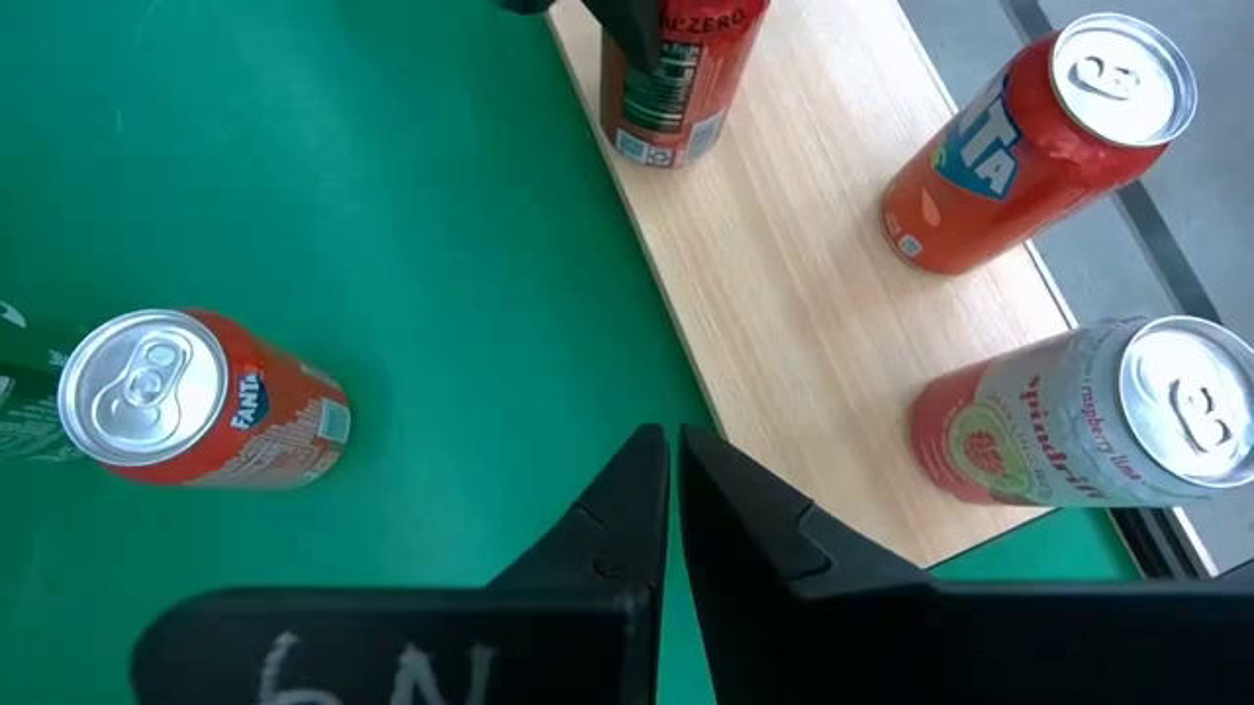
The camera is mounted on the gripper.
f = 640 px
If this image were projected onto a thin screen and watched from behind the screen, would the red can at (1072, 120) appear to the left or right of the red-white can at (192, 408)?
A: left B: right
A
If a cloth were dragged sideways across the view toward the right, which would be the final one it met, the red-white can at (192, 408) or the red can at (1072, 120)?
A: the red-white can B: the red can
B
